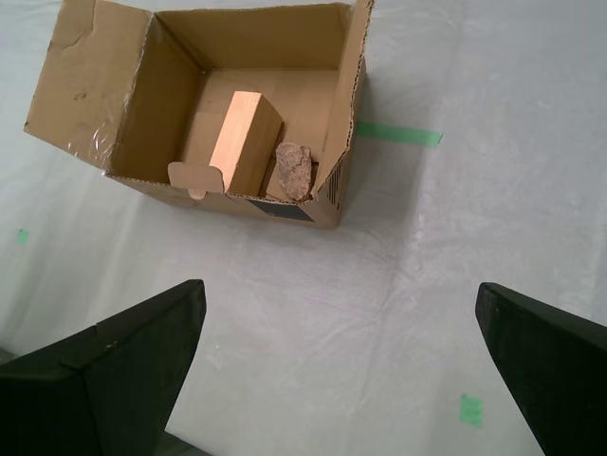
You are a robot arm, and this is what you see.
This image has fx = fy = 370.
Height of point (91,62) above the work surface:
135mm.
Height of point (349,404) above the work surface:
0mm.
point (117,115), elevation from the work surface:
110mm.
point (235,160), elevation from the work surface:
69mm.
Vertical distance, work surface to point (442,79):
0mm.
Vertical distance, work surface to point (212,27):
83mm.
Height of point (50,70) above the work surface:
155mm.
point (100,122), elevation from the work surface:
119mm.
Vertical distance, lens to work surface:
390mm.
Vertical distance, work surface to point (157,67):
81mm.
